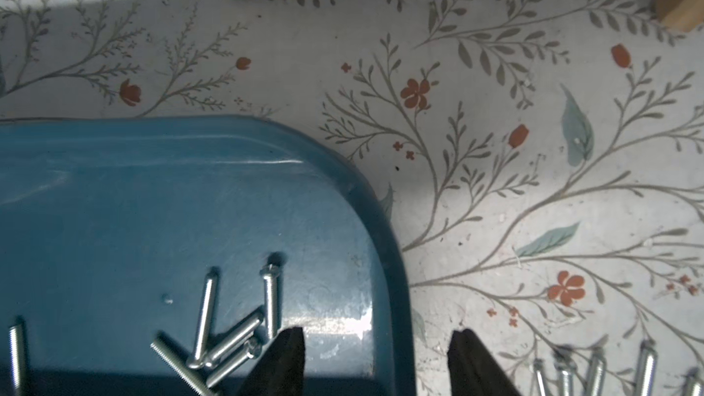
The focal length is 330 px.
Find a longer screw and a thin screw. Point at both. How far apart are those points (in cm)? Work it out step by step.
Longer screw: pixel (195, 361), depth ~ 16.6 cm
Thin screw: pixel (158, 344), depth ~ 16.8 cm
Offset in the image plane ~ 2.0 cm
Depth offset = 16.8 - 16.6 = 0.2 cm
Total distance = sqrt(offset in the image plane**2 + depth offset**2) = sqrt(2.0**2 + 0.2**2) = 2.0 cm
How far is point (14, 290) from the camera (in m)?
0.173
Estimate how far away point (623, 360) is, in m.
0.152
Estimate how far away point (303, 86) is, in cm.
15.5
